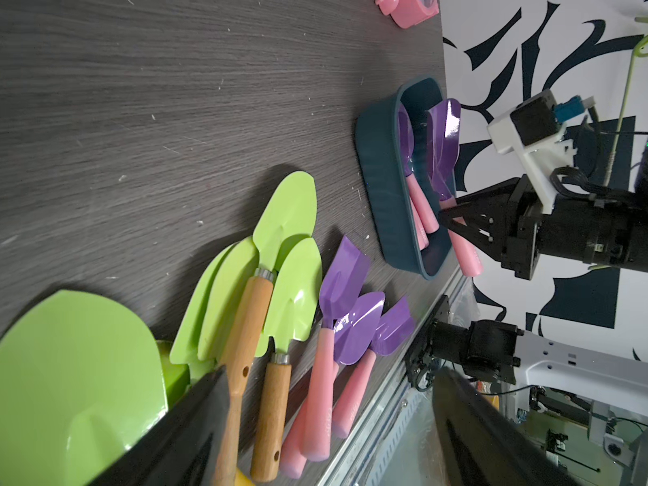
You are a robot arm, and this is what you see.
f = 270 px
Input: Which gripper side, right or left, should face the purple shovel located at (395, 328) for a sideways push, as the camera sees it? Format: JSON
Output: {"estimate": "right"}
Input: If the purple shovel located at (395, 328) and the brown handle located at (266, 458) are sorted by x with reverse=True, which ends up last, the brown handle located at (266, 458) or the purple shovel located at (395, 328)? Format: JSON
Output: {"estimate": "the brown handle"}
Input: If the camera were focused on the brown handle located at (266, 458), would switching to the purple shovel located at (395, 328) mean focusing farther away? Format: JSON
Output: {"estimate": "yes"}
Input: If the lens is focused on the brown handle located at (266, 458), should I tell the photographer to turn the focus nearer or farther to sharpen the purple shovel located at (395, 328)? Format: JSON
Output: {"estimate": "farther"}
